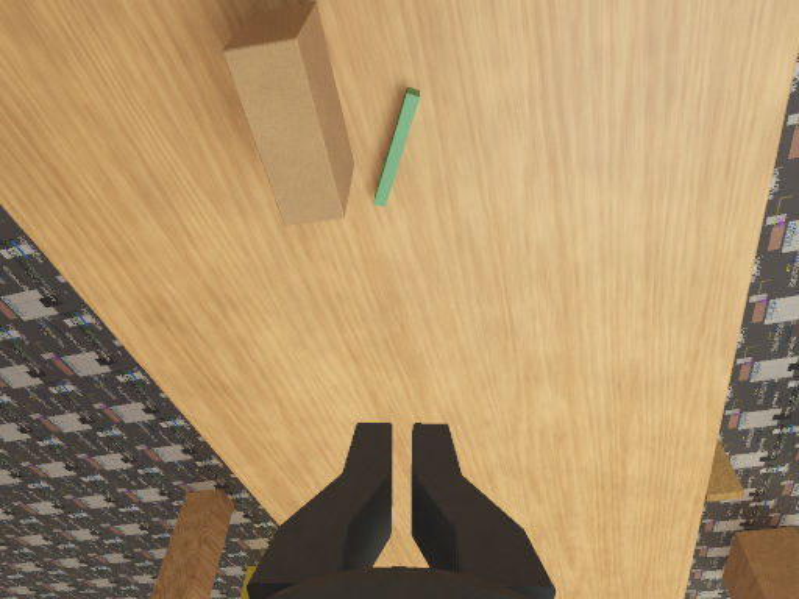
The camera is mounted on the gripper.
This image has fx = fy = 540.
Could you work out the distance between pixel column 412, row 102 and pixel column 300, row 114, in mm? Approx. 86 mm.
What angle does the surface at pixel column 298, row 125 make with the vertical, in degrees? Approx. 90 deg.
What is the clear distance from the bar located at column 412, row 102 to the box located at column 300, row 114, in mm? Approx. 20 mm.
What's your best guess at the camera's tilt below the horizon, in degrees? Approx. 48 deg.
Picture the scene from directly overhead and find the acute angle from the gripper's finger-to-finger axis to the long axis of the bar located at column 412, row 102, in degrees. Approx. 74 deg.
